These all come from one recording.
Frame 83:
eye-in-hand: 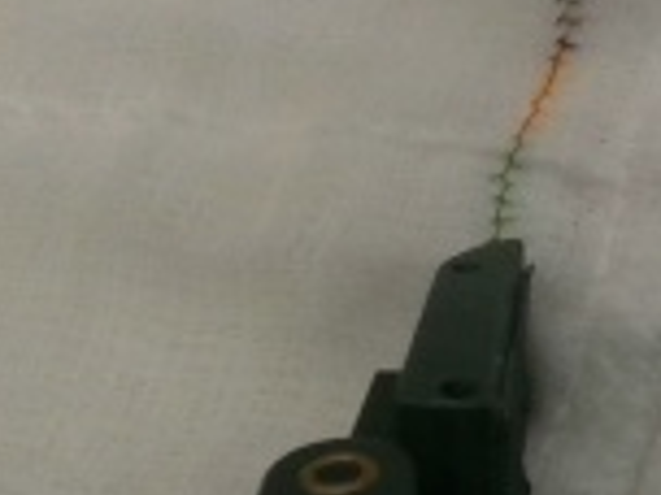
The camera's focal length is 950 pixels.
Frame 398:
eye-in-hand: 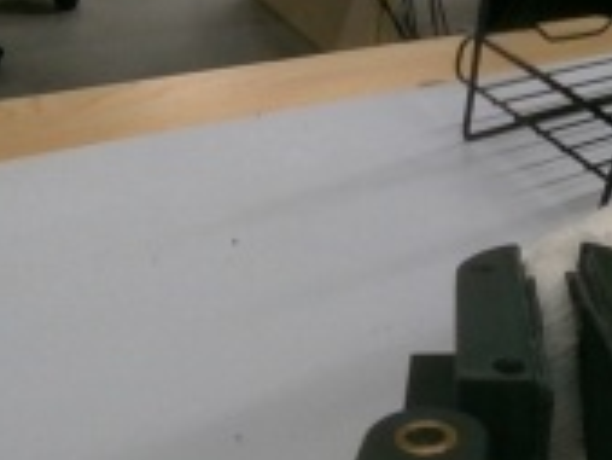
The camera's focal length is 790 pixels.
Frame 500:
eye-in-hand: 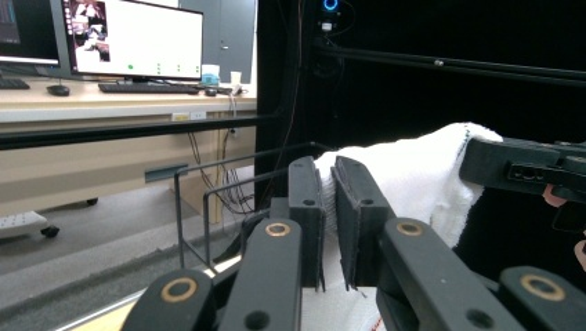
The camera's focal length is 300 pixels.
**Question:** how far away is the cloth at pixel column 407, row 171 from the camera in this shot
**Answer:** about 134 millimetres

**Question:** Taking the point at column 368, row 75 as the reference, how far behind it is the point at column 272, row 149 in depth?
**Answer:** about 225 millimetres

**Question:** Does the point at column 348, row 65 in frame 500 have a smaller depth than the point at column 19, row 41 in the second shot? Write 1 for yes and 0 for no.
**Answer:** 1

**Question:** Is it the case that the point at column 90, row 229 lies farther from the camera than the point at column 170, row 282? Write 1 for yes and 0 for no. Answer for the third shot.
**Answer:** 1

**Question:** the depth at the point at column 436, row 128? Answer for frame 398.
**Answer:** about 454 millimetres

